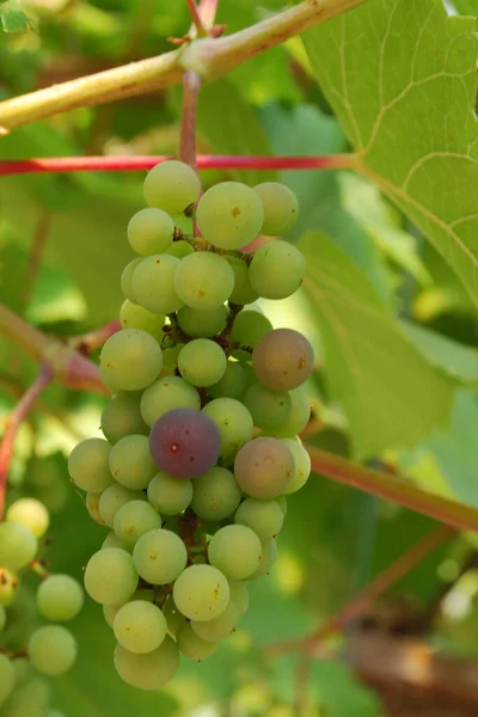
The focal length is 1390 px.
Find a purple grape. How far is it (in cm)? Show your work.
Pixel: (184, 442)
Edge pixels: (151, 429), (216, 457)
Apparent span = sqrt((216 - 151)^2 + (457 - 429)^2) = 71 px
Real span ≈ 1.5 cm
Depth = focal length * real span / apparent span = 1390 * 1.5 / 71 = 29.4 cm
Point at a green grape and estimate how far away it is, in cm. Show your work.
Pixel: (230, 215)
Edge pixels: (210, 243), (249, 187)
Apparent span = sqrt((249 - 210)^2 + (243 - 187)^2) = 68 px
Real span ≈ 1.5 cm
Depth = focal length * real span / apparent span = 1390 * 1.5 / 68 = 30.7 cm
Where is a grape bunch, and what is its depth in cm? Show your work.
Pixel: (194, 422)
Edge pixels: (158, 687), (226, 182)
Apparent span = sqrt((226 - 158)^2 + (687 - 182)^2) = 510 px
Real span ≈ 11.1 cm
Depth = focal length * real span / apparent span = 1390 * 11.1 / 510 = 30.3 cm
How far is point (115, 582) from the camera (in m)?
0.292
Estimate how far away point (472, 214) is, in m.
0.380
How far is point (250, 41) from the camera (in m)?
0.350
